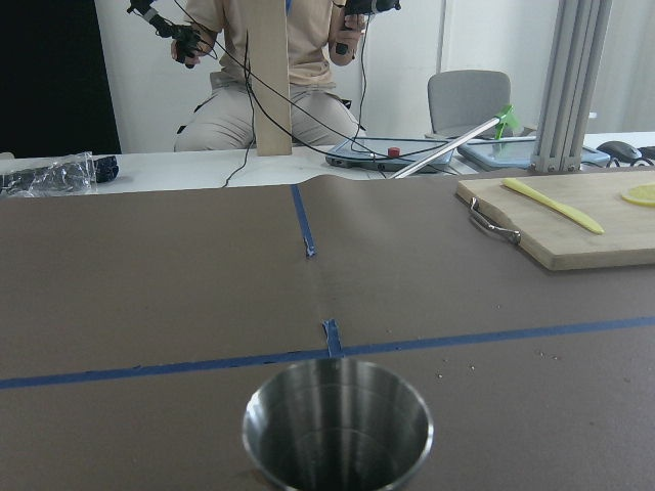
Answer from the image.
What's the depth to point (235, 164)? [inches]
Maybe 47.2 inches.
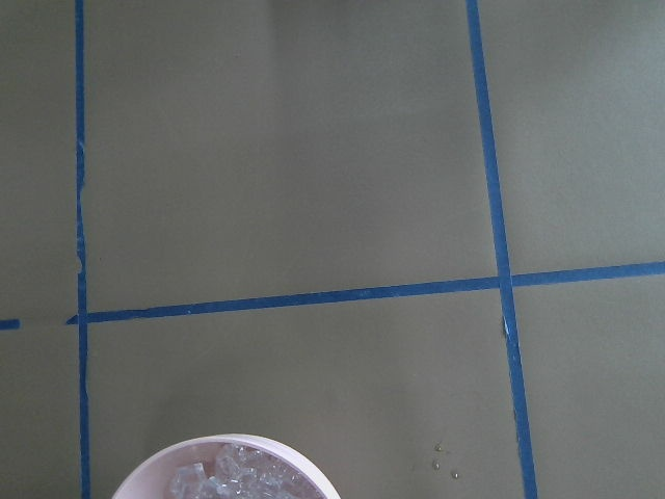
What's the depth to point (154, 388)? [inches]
Maybe 18.0 inches.
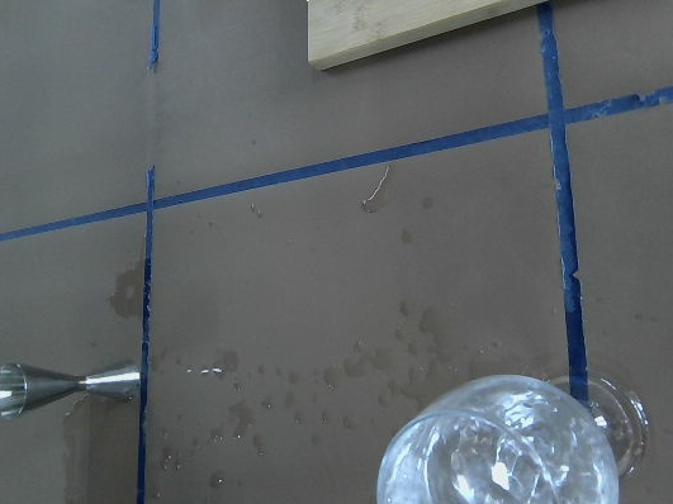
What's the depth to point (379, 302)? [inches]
Maybe 17.3 inches.
